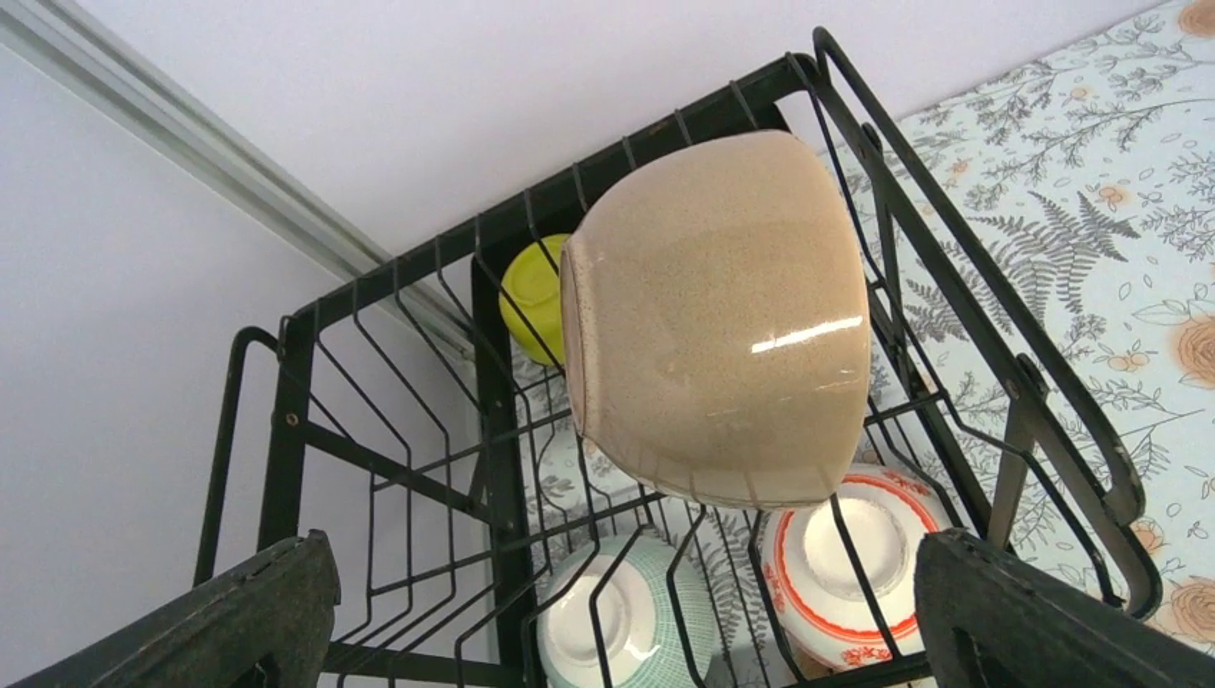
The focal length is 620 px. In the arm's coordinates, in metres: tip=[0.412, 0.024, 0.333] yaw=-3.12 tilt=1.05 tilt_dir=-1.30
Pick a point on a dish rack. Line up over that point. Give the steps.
Dish rack: pixel (1099, 505)
Spot straight below the gripper: (856, 680)
Error right in the image ≈ 0.082 m
Error up in the image ≈ 0.020 m
Image right, in the arm's axes = (cos(yaw), sin(yaw)) = (cos(-3.12), sin(-3.12)) = (-1.000, -0.022)
Image up, in the arm's axes = (-sin(yaw), cos(yaw)) = (0.022, -1.000)
Move = error right × image right + error up × image up = 0.082 × (-1.000, -0.022) + 0.020 × (0.022, -1.000) = (-0.082, -0.022) m
Target = tip + move = (0.412, 0.024) + (-0.082, -0.022) = (0.330, 0.002) m
Length of the move = √((-0.082)² + (-0.022)²) = 0.085 m
Lined up before moving (within 0.02 m)? 0.085 ≥ 0.02, so no
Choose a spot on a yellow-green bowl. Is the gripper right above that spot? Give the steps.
Yellow-green bowl: pixel (529, 280)
Spot straight below the gripper: (856, 680)
Error right in the image ≈ -0.182 m
Error up in the image ≈ 0.282 m
Image right, in the arm's axes = (cos(yaw), sin(yaw)) = (cos(-3.12), sin(-3.12)) = (-1.000, -0.022)
Image up, in the arm's axes = (-sin(yaw), cos(yaw)) = (0.022, -1.000)
Move = error right × image right + error up × image up = -0.182 × (-1.000, -0.022) + 0.282 × (0.022, -1.000) = (0.188, -0.278) m
Target = tip + move = (0.412, 0.024) + (0.188, -0.278) = (0.600, -0.254) m
Length of the move = √(0.188² + (-0.278)²) = 0.336 m
Lined up (within 0.02 m)? 0.336 ≥ 0.02, so no
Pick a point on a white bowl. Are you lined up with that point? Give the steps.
White bowl: pixel (891, 509)
Spot straight below the gripper: (856, 680)
Error right in the image ≈ 0.040 m
Error up in the image ≈ 0.070 m
Image right, in the arm's axes = (cos(yaw), sin(yaw)) = (cos(-3.12), sin(-3.12)) = (-1.000, -0.022)
Image up, in the arm's axes = (-sin(yaw), cos(yaw)) = (0.022, -1.000)
Move = error right × image right + error up × image up = 0.040 × (-1.000, -0.022) + 0.070 × (0.022, -1.000) = (-0.038, -0.071) m
Target = tip + move = (0.412, 0.024) + (-0.038, -0.071) = (0.374, -0.047) m
Length of the move = √((-0.038)² + (-0.071)²) = 0.081 m
Lined up (within 0.02 m)? 0.081 ≥ 0.02, so no
